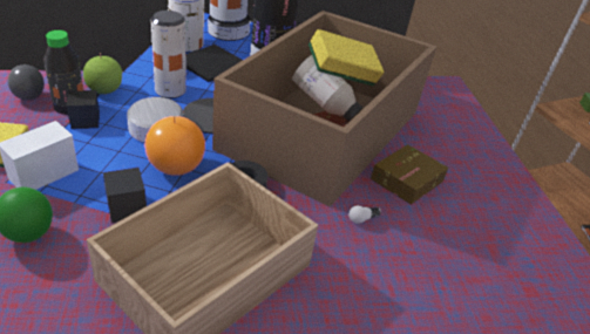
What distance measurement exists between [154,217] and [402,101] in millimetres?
422

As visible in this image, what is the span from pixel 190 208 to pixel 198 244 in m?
0.046

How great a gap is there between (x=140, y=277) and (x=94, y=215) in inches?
4.97

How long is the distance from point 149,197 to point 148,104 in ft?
0.586

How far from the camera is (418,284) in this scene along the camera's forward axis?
0.642 metres

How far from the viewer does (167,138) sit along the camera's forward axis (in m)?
0.691

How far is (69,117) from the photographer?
0.784 m

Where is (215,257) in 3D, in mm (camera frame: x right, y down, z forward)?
(-95, 108, 628)

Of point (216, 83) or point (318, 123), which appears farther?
point (216, 83)

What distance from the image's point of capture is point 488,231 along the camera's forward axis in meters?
0.731

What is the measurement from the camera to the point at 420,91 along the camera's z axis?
90.5 centimetres

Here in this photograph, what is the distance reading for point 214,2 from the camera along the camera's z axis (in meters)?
1.050

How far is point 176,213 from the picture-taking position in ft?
2.067

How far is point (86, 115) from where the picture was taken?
78.8 cm

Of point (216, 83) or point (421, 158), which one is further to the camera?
point (421, 158)

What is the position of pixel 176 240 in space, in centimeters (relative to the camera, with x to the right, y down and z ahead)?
(-14.5, 9.0, 64.0)
